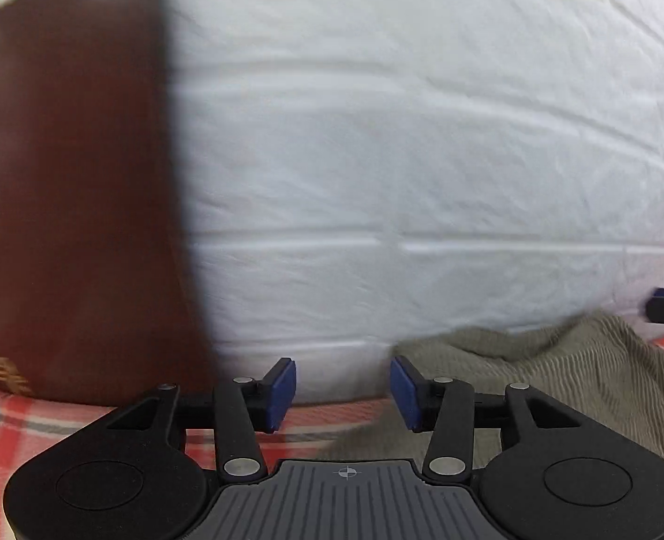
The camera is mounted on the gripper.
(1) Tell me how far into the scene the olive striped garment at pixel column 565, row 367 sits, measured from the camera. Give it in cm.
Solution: 17.3 centimetres
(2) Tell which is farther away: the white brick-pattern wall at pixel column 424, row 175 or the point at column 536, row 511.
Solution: the white brick-pattern wall at pixel column 424, row 175
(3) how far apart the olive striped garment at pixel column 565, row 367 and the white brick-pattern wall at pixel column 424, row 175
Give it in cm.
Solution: 15.1 centimetres
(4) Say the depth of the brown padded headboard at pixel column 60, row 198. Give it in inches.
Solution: 3.9 inches
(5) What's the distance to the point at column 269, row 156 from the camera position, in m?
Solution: 0.124 metres
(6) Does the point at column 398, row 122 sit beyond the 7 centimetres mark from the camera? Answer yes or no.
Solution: yes
